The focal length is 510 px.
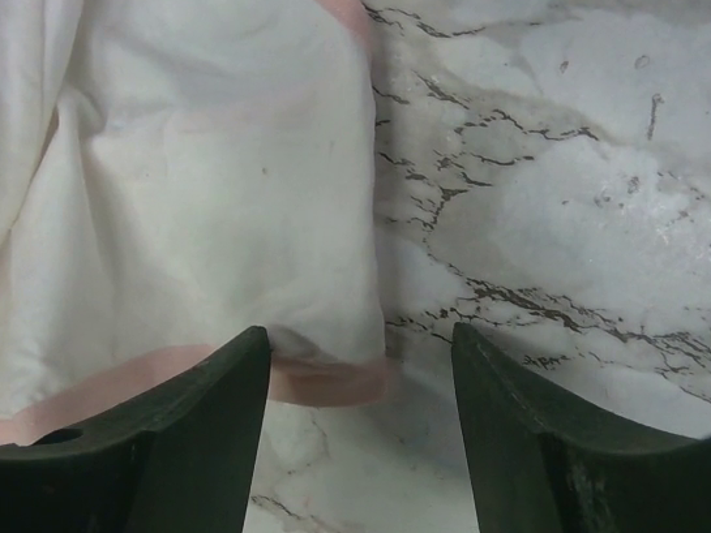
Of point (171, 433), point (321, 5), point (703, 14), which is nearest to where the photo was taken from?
point (171, 433)

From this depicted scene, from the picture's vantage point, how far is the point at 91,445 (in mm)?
70

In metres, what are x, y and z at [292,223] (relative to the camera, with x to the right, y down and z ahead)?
(-0.018, -0.012, 0.149)

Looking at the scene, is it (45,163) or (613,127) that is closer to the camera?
(613,127)

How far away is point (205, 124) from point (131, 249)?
4.6 centimetres

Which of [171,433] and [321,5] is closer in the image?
[171,433]

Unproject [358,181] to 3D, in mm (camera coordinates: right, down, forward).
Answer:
(1, -23, 142)

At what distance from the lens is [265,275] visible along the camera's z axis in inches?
6.05

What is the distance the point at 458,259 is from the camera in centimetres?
14.8

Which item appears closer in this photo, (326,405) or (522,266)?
(522,266)

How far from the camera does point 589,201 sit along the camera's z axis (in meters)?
0.135

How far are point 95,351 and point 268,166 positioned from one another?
7.9 centimetres

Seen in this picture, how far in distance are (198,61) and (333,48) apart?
0.044 metres

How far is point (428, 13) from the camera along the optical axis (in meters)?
0.139

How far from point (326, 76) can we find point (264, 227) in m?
0.048

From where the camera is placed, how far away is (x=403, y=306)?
0.507 ft

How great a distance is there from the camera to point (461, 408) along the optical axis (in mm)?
131

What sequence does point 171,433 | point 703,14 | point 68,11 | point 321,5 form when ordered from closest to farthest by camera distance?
point 171,433
point 703,14
point 321,5
point 68,11

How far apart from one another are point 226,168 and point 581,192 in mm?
100

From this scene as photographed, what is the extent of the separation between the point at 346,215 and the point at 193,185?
48 millimetres

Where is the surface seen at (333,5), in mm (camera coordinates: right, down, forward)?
(-6, -74, 146)

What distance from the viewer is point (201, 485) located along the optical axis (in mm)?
93

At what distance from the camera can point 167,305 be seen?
6.47 inches
